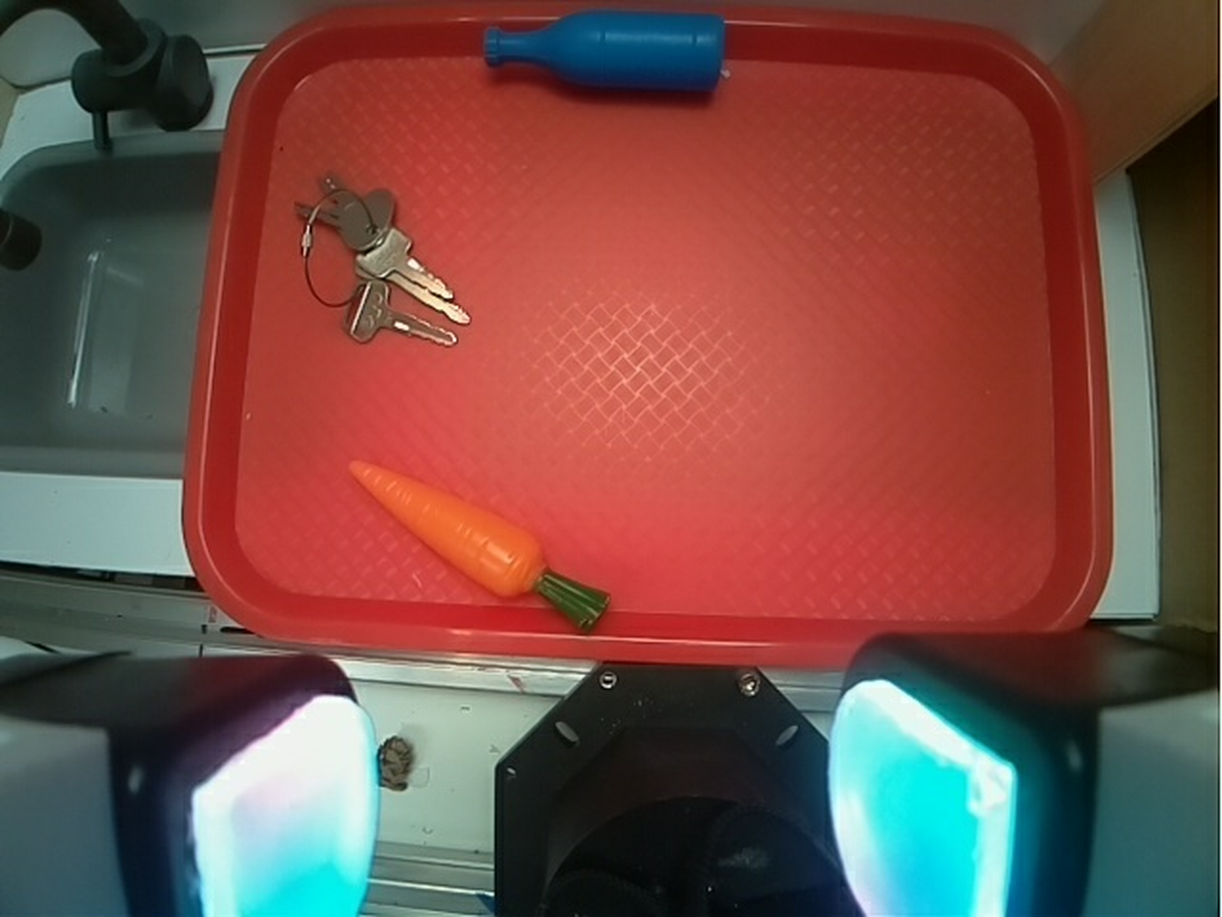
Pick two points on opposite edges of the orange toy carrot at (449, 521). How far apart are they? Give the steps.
Actual span ≈ 12.9 cm
Opposite edges: (357, 460), (596, 619)
Span in the image = √((596 − 357)² + (619 − 460)²) = 287 px
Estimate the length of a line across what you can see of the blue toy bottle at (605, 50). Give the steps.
Actual span ≈ 11.4 cm
Opposite edges: (483, 45), (724, 55)
Span in the image = √((724 − 483)² + (55 − 45)²) = 241 px
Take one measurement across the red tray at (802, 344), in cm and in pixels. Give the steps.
Actual span ≈ 41.6 cm
Opposite edges: (203, 317), (1102, 346)
Span in the image = √((1102 − 203)² + (346 − 317)²) = 899 px
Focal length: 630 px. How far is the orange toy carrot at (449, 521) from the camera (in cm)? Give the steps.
Depth = focal length × actual span / span in the image = 630 × 12.9 / 287 = 28.3 cm
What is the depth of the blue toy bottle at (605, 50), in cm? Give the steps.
Depth = focal length × actual span / span in the image = 630 × 11.4 / 241 = 29.8 cm
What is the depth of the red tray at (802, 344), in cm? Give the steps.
Depth = focal length × actual span / span in the image = 630 × 41.6 / 899 = 29.2 cm
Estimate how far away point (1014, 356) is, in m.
0.283
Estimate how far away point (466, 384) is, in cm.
29.3
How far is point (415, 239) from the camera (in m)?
0.301
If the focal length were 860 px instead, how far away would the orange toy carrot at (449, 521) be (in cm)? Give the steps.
Depth = focal length × actual span / span in the image = 860 × 12.9 / 287 = 38.7 cm
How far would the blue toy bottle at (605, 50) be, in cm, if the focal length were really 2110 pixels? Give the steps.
Depth = focal length × actual span / span in the image = 2110 × 11.4 / 241 = 99.8 cm
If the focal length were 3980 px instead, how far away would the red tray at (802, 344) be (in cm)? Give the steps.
Depth = focal length × actual span / span in the image = 3980 × 41.6 / 899 = 184.2 cm
